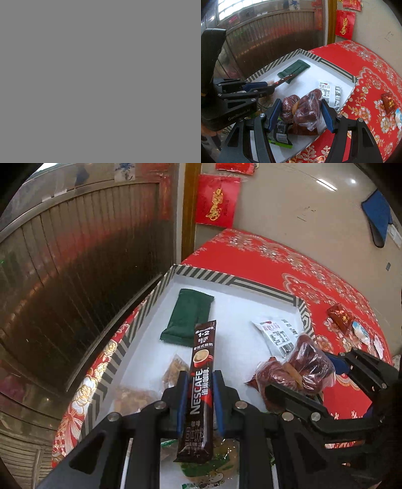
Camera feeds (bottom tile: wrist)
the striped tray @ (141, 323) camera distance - 17.0cm
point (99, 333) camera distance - 40.8cm
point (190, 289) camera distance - 23.0cm
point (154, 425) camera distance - 6.2cm
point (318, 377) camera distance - 9.7cm
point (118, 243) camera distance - 33.2cm
